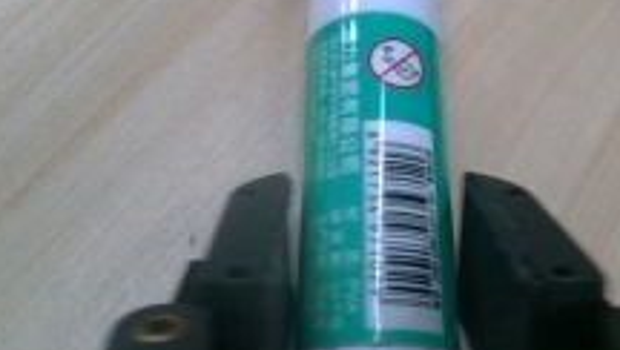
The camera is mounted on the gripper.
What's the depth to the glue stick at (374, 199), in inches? The glue stick at (374, 199) sits about 3.4 inches away.
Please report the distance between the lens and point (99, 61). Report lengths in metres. About 0.130 metres from the camera.
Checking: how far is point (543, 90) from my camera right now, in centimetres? Its depth is about 13.8 centimetres.
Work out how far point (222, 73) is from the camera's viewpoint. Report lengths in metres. It's roughly 0.132 metres from the lens.
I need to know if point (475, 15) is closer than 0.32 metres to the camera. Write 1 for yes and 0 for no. 1
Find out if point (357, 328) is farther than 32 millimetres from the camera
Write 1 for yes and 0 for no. 1
